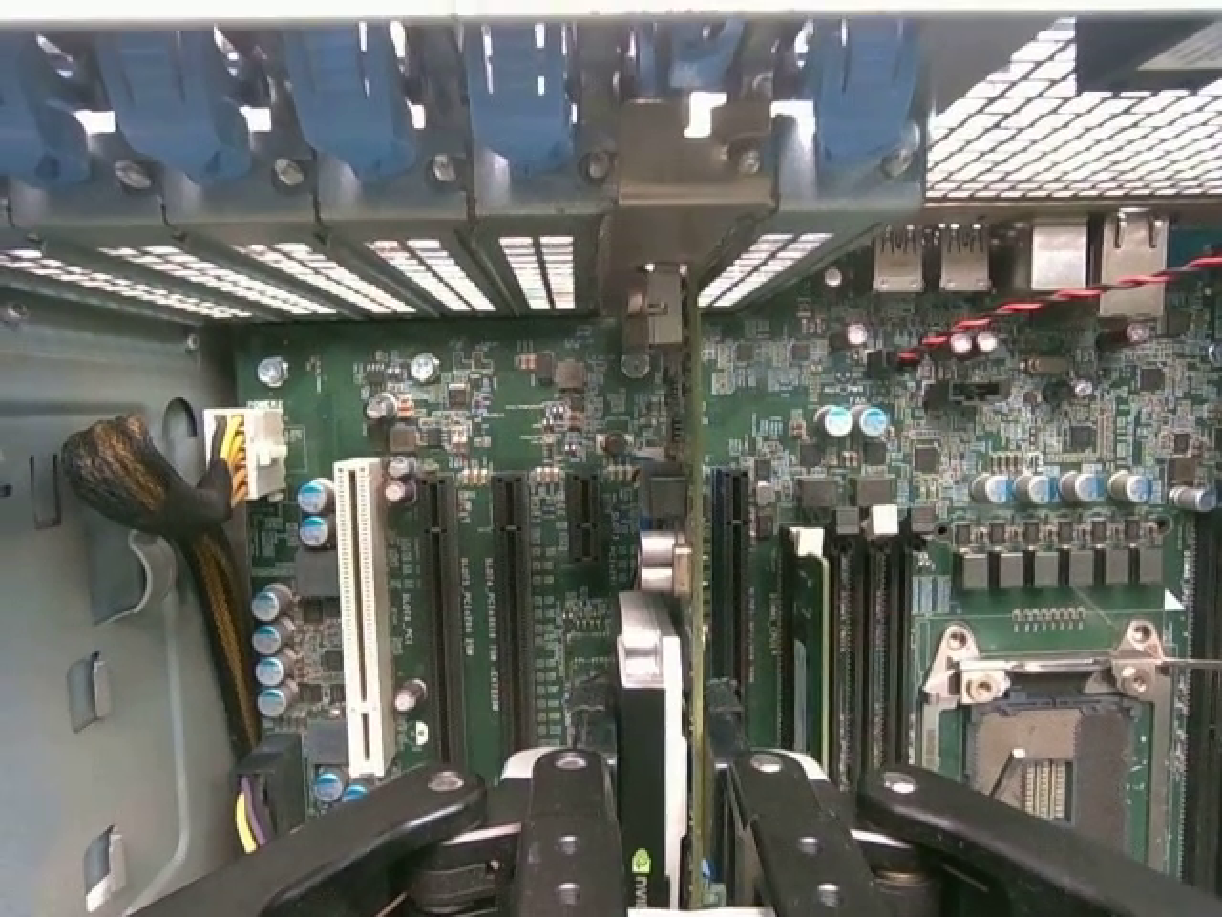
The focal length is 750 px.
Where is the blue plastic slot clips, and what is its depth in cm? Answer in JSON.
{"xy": [346, 94], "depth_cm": 8.5}
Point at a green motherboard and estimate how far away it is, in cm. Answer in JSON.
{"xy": [516, 381], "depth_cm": 21.0}
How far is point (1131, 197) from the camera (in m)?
0.176
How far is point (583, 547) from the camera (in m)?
0.210
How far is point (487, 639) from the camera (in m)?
0.215
